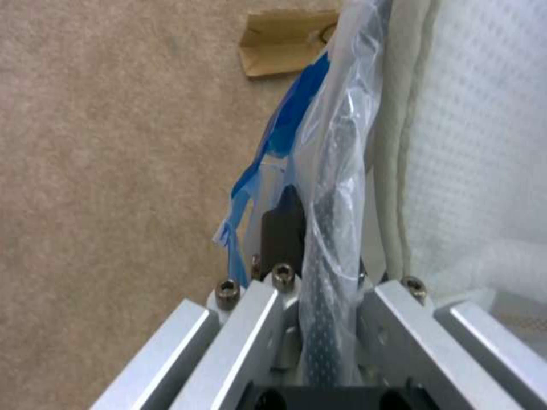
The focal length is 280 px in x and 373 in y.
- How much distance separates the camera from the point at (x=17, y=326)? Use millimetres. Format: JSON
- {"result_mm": 317}
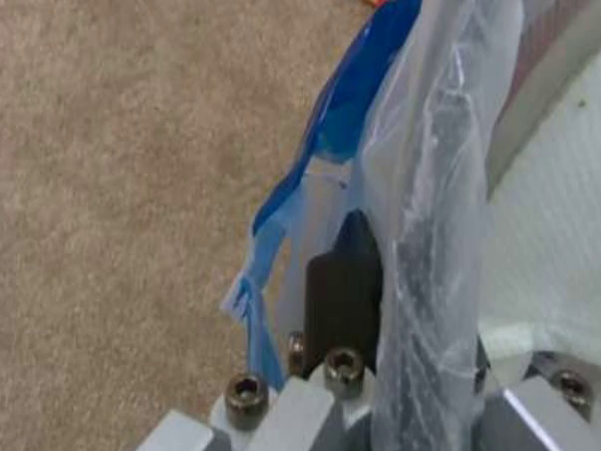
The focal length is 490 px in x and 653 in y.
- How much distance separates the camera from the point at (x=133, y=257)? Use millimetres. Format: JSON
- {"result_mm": 378}
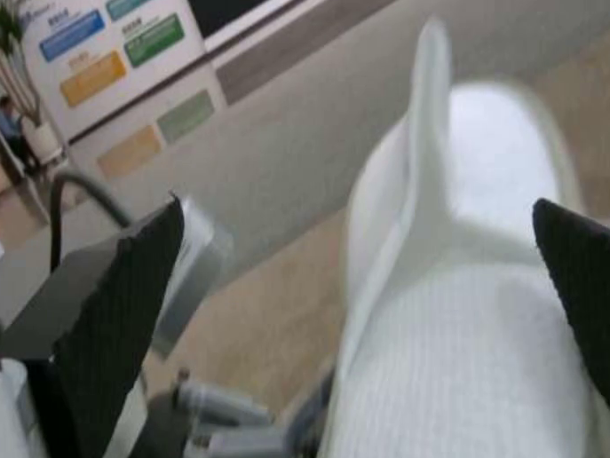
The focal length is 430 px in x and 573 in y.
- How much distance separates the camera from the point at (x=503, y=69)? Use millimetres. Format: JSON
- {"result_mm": 1329}
